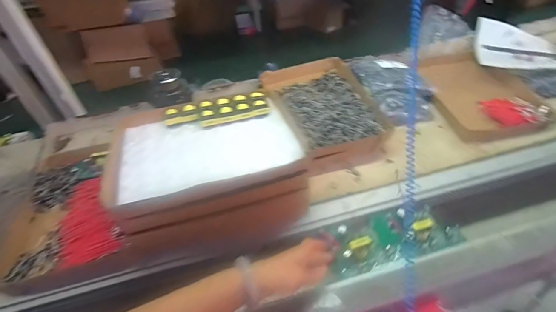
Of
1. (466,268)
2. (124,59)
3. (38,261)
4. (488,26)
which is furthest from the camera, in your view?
(124,59)

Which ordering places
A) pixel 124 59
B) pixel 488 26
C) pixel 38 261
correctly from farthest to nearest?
pixel 124 59 > pixel 488 26 > pixel 38 261

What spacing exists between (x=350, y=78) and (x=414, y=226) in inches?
16.98

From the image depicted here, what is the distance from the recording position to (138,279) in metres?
0.504

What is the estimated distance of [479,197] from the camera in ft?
1.971

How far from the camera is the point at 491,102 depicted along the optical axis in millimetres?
743

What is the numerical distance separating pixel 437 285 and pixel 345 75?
54.1cm

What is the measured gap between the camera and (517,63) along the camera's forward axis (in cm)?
76.9

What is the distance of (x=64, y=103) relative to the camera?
0.984 m

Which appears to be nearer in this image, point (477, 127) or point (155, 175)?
point (155, 175)

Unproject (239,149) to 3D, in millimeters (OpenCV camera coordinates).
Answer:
(-71, -12, 547)

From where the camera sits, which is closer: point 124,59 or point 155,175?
point 155,175

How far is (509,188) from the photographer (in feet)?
1.962

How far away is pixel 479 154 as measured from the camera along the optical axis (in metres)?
0.660

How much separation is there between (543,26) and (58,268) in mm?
1481

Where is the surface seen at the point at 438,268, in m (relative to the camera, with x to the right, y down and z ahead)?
(0.254, 0.177, 0.463)

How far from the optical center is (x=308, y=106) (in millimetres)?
697

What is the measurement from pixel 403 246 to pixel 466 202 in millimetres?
218

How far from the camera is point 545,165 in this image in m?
0.580

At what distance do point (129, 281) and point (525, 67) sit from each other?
1.024 m

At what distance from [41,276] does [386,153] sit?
2.297 ft

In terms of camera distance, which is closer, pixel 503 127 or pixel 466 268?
pixel 466 268

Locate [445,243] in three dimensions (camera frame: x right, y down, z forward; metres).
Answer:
(0.281, 0.146, 0.490)
